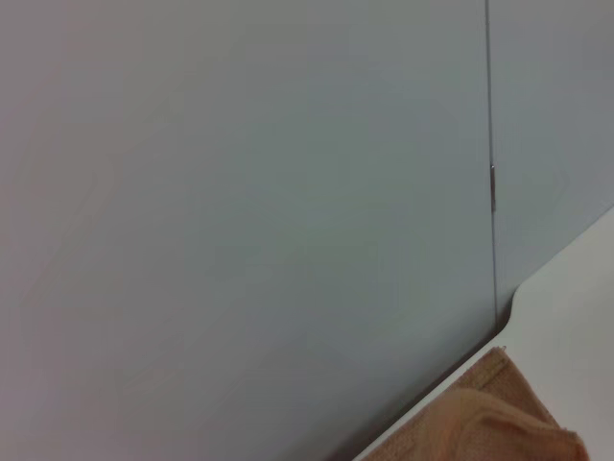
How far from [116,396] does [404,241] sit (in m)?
0.22

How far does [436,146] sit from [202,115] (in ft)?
0.61

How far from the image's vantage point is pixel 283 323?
1.275ft

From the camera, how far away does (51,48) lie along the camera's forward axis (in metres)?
0.24

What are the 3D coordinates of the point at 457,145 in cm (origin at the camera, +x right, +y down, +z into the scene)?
(11.2, -6.3, 41.8)

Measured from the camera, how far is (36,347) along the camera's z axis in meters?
0.29

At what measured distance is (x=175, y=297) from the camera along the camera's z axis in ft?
1.07

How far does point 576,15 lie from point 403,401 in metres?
0.34

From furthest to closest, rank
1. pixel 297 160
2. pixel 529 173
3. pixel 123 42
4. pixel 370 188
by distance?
pixel 529 173
pixel 370 188
pixel 297 160
pixel 123 42

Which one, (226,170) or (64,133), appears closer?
(64,133)

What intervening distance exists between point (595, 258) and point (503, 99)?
0.746ft

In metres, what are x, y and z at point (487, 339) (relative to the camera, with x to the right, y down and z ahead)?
(0.180, 0.102, 0.565)

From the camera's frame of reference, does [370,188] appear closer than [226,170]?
No

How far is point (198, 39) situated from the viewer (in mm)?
271

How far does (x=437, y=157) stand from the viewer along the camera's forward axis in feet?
1.35

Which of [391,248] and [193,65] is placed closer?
[193,65]

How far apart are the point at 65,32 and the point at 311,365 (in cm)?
27.8

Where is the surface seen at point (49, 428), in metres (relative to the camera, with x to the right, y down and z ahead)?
(-0.133, 0.104, 0.313)

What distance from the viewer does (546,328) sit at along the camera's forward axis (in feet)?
1.70

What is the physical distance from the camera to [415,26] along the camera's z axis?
0.35 m

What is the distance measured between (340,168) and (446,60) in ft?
0.33

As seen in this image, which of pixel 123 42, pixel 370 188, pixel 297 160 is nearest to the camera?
pixel 123 42

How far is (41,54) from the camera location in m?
0.23
